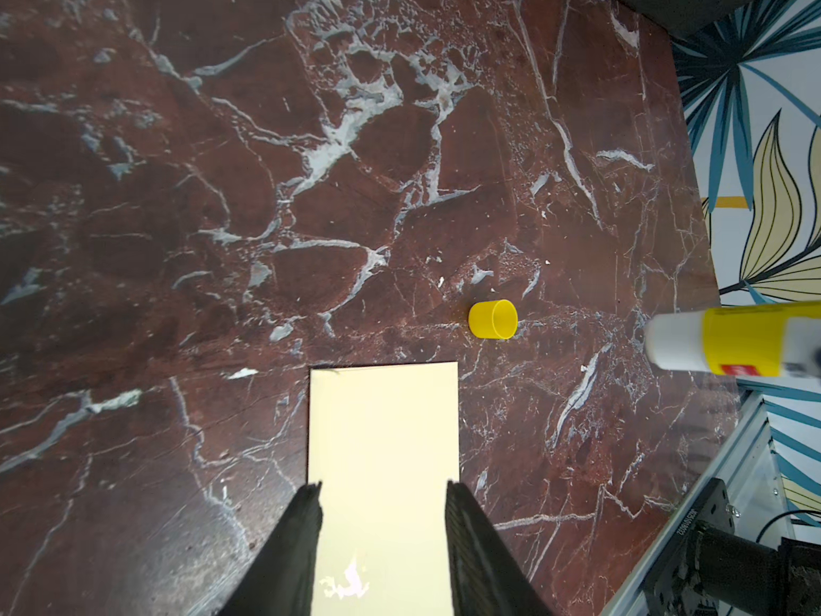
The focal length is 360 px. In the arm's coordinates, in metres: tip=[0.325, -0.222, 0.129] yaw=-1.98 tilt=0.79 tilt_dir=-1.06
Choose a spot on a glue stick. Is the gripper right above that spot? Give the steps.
Glue stick: pixel (766, 340)
Spot straight below the gripper: (271, 423)
Offset right in the picture ≈ 0.129 m
Offset up in the picture ≈ 0.040 m
Picture right, in the arm's axes = (cos(yaw), sin(yaw)) = (cos(-1.98), sin(-1.98)) = (-0.398, -0.917)
Picture up, in the arm's axes = (-sin(yaw), cos(yaw)) = (0.917, -0.398)
Move = offset right × picture right + offset up × picture up = 0.129 × (-0.398, -0.917) + 0.040 × (0.917, -0.398) = (-0.015, -0.134) m
New position = tip + move = (0.325, -0.222) + (-0.015, -0.134) = (0.310, -0.356) m
Distance to move = √((-0.015)² + (-0.134)²) = 0.135 m
Lined up (within 0.02 m)? 0.135 ≥ 0.02, so no
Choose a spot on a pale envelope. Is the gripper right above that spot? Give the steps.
Pale envelope: pixel (384, 442)
Spot straight below the gripper: (271, 423)
Offset right in the picture ≈ 0.069 m
Offset up in the picture ≈ -0.017 m
Picture right, in the arm's axes = (cos(yaw), sin(yaw)) = (cos(-1.98), sin(-1.98)) = (-0.398, -0.917)
Picture up, in the arm's axes = (-sin(yaw), cos(yaw)) = (0.917, -0.398)
Move = offset right × picture right + offset up × picture up = 0.069 × (-0.398, -0.917) + (-0.017) × (0.917, -0.398) = (-0.043, -0.057) m
New position = tip + move = (0.325, -0.222) + (-0.043, -0.057) = (0.282, -0.279) m
Distance to move = √((-0.043)² + (-0.057)²) = 0.071 m
Lined up (within 0.02 m)? 0.071 ≥ 0.02, so no
